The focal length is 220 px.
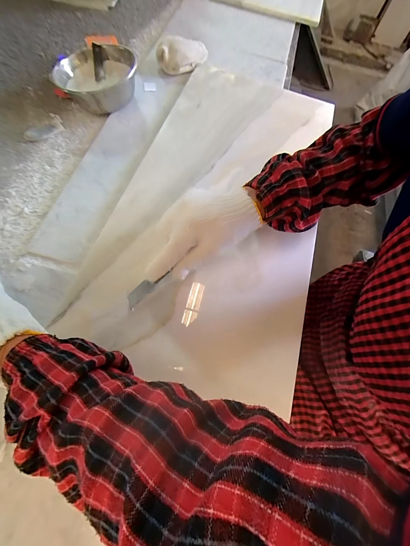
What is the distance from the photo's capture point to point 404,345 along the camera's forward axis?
0.200 meters

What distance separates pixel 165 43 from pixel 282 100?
0.269m

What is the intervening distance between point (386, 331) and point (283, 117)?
427mm

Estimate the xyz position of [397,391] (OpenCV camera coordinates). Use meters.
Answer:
(0.178, 0.110, 0.206)

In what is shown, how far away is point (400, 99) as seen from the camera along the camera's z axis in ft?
0.787

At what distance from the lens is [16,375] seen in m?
0.168

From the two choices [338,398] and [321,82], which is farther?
[321,82]

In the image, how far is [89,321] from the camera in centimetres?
27.4

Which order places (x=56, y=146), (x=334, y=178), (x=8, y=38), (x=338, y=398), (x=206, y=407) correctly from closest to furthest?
1. (x=206, y=407)
2. (x=334, y=178)
3. (x=338, y=398)
4. (x=56, y=146)
5. (x=8, y=38)

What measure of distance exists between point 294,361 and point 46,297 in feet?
1.063

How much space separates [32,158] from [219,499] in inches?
20.03

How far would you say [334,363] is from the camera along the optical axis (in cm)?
34.3

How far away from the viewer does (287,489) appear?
8.6 cm

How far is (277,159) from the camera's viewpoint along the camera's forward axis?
0.275 m

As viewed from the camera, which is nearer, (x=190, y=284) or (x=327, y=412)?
(x=190, y=284)

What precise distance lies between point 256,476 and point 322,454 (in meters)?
0.034

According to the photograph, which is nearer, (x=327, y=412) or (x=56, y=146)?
(x=327, y=412)

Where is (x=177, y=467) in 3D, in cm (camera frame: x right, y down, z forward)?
(-1.4, 9.8, 11.2)

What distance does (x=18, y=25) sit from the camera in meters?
0.535

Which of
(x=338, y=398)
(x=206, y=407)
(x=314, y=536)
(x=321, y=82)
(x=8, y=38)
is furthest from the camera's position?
(x=321, y=82)

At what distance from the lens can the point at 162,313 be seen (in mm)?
285

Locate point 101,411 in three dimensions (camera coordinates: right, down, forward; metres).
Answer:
(-0.062, 0.083, 0.133)

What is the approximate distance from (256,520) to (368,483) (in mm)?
45
